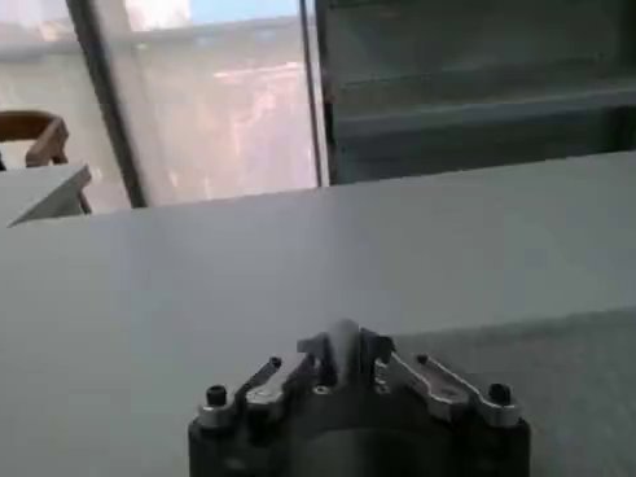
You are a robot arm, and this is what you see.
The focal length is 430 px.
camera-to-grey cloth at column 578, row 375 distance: 19 cm
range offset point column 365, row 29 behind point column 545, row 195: 85 cm
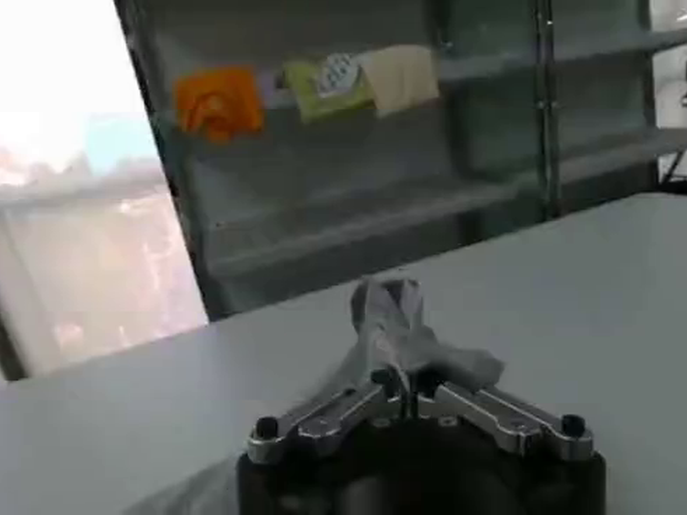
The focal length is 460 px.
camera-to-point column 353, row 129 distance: 153 cm
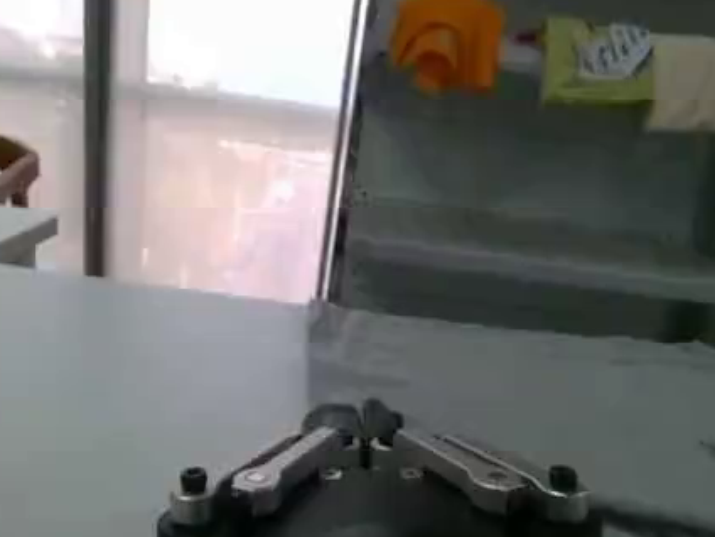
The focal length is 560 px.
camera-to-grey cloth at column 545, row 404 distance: 39 cm
